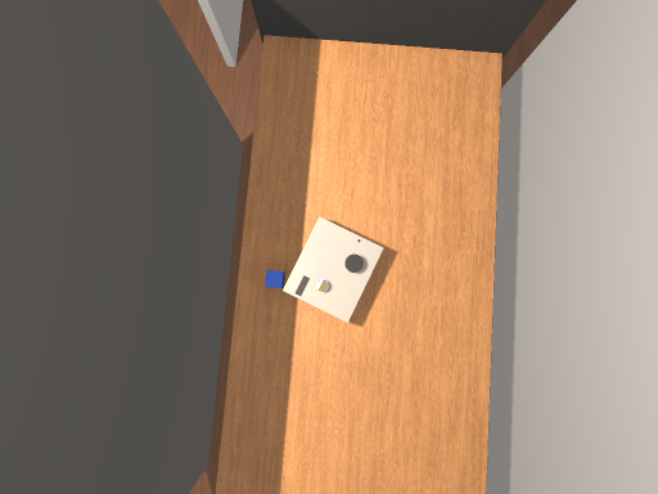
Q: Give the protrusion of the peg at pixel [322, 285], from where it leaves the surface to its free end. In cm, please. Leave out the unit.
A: 0.9
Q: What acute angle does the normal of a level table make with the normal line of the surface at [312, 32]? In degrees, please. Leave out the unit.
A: 88
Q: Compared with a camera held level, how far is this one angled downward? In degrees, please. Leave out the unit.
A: 84
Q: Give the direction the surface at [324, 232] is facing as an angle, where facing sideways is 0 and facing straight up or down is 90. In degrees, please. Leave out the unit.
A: 90
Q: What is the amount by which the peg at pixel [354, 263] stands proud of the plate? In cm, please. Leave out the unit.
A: 1.2
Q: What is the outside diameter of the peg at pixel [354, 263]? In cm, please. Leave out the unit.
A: 4.6
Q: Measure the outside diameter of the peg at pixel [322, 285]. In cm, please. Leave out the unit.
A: 3.0
